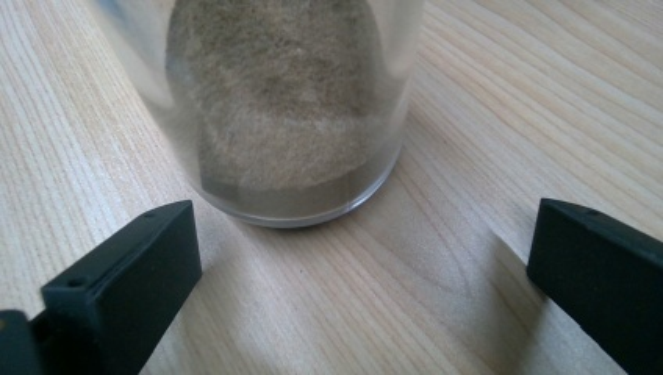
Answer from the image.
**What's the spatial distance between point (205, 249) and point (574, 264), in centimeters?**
Looks like 10.3cm.

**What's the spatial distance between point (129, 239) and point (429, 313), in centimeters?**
Looks like 8.5cm.

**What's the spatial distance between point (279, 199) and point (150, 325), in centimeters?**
Looks like 4.3cm.

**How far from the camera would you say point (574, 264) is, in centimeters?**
The camera is 7.5cm from point (574, 264).

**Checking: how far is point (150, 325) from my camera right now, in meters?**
About 0.066m.

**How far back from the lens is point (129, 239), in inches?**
Close to 2.6in.

